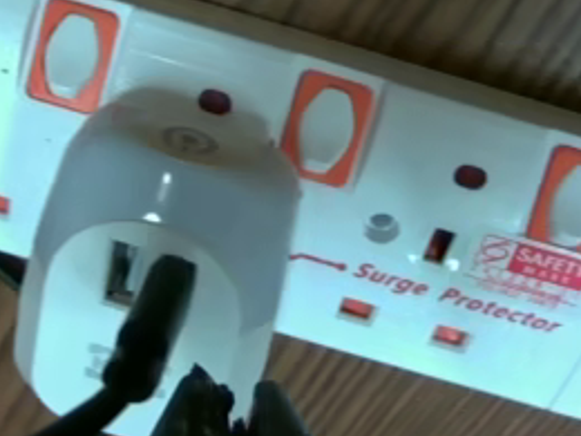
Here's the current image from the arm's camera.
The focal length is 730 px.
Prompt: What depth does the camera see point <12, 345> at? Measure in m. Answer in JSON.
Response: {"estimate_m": 0.217}

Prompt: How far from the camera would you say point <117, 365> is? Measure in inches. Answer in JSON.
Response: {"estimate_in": 4.3}

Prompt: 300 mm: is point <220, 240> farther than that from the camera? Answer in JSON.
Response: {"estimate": false}

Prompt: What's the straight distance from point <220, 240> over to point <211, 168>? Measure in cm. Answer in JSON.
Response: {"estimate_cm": 1.2}

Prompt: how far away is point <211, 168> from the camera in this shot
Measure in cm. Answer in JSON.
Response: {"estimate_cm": 12.2}

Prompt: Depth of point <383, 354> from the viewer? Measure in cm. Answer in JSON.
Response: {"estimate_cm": 17.6}

